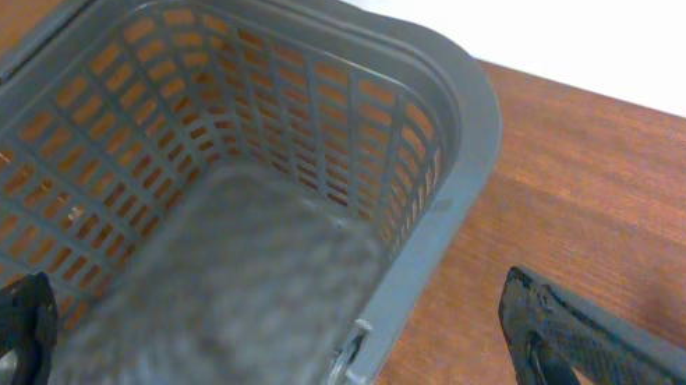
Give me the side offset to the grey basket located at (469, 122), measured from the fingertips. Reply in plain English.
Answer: My estimate is 3.6in right.
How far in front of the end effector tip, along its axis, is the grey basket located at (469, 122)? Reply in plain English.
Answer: Still 5.1in.
